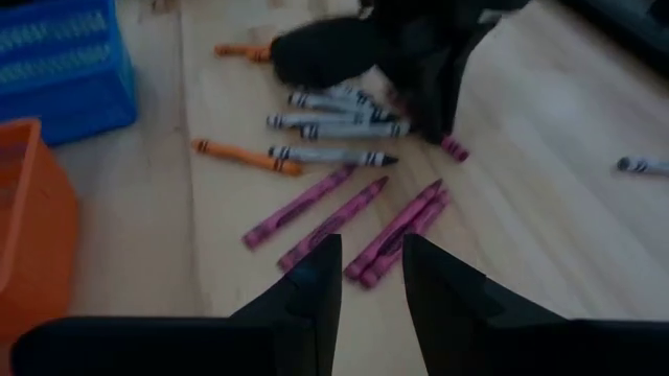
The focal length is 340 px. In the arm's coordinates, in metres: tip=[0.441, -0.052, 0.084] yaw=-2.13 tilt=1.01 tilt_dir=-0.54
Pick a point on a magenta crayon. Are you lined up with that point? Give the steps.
Magenta crayon: at (361, 200)
Spot straight below the gripper: (362, 325)
Error right in the image ≈ 0.002 m
Error up in the image ≈ 0.076 m
Image right, in the arm's axes = (cos(yaw), sin(yaw)) = (cos(-2.13), sin(-2.13)) = (-0.531, -0.848)
Image up, in the arm's axes = (-sin(yaw), cos(yaw)) = (0.848, -0.531)
Move = error right × image right + error up × image up = 0.002 × (-0.531, -0.848) + 0.076 × (0.848, -0.531) = (0.063, -0.042) m
Target = tip + move = (0.441, -0.052) + (0.063, -0.042) = (0.504, -0.094) m
Distance to move = √(0.063² + (-0.042)²) = 0.076 m
Lined up (within 0.02 m)? 0.076 ≥ 0.02, so no
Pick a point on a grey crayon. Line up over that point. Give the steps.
Grey crayon: at (305, 155)
Spot straight below the gripper: (362, 325)
Error right in the image ≈ -0.036 m
Error up in the image ≈ 0.113 m
Image right, in the arm's axes = (cos(yaw), sin(yaw)) = (cos(-2.13), sin(-2.13)) = (-0.531, -0.848)
Image up, in the arm's axes = (-sin(yaw), cos(yaw)) = (0.848, -0.531)
Move = error right × image right + error up × image up = -0.036 × (-0.531, -0.848) + 0.113 × (0.848, -0.531) = (0.115, -0.029) m
Target = tip + move = (0.441, -0.052) + (0.115, -0.029) = (0.556, -0.081) m
Distance to move = √(0.115² + (-0.029)²) = 0.119 m
Lined up to begin with (within 0.02 m)? 0.119 ≥ 0.02, so no
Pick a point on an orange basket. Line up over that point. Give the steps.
Orange basket: at (38, 200)
Spot straight below the gripper: (362, 325)
Error right in the image ≈ -0.167 m
Error up in the image ≈ 0.049 m
Image right, in the arm's axes = (cos(yaw), sin(yaw)) = (cos(-2.13), sin(-2.13)) = (-0.531, -0.848)
Image up, in the arm's axes = (-sin(yaw), cos(yaw)) = (0.848, -0.531)
Move = error right × image right + error up × image up = -0.167 × (-0.531, -0.848) + 0.049 × (0.848, -0.531) = (0.130, 0.116) m
Target = tip + move = (0.441, -0.052) + (0.130, 0.116) = (0.571, 0.064) m
Distance to move = √(0.130² + 0.116²) = 0.174 m
Lined up to begin with (within 0.02 m)? 0.174 ≥ 0.02, so no
